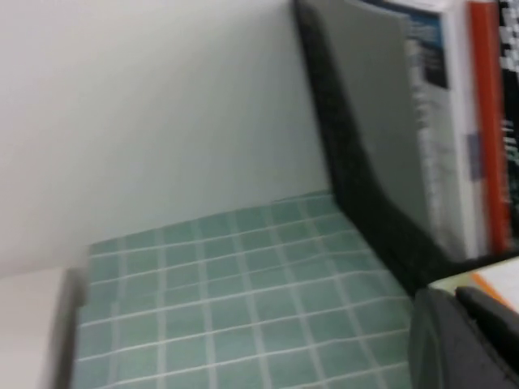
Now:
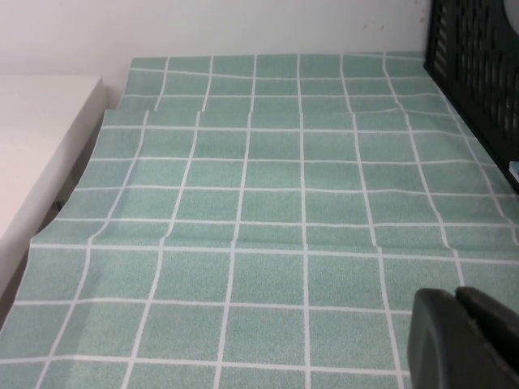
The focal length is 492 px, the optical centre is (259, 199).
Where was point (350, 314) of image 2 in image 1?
out of view
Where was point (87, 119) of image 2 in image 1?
[59, 313]
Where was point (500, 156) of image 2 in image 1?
[407, 289]
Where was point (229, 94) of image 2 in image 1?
[181, 264]
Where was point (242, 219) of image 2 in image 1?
out of view
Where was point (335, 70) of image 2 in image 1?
[265, 220]
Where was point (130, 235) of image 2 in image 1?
out of view
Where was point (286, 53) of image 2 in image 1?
[221, 212]
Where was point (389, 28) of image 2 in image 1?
[301, 178]
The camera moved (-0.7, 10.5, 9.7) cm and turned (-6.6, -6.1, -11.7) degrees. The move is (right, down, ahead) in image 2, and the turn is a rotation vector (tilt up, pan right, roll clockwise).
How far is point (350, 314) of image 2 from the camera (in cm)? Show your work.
Same point in image 1: out of view, so can't triangulate
Depth by eye ≈ 30.2 cm
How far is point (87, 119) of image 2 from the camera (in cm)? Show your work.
Same point in image 1: (59, 313)
Lens distortion: small
Corrected for the turn = (59, 313) rotated by (6.6, 6.1, 11.7) degrees = (108, 217)
Parallax in y = 217 - 119 = 98 px
Pixels from centre = 217 - 199 = 18 px
Depth = (focal length · move down - pixels from centre · move ahead) / parallax = (492 · 10.5 - 18 · 9.7) / 98 = (5166 - 174.6) / 98 = 4991.4 / 98 = 50.9 cm
